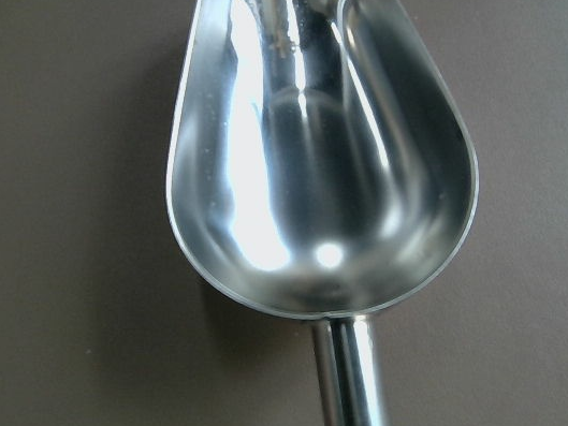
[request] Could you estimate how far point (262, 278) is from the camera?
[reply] It's roughly 16.2 centimeters from the lens.
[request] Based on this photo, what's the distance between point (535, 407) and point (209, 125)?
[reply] About 15.4 centimeters, straight-line.
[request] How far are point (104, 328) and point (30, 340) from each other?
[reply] Just about 2.9 centimeters.
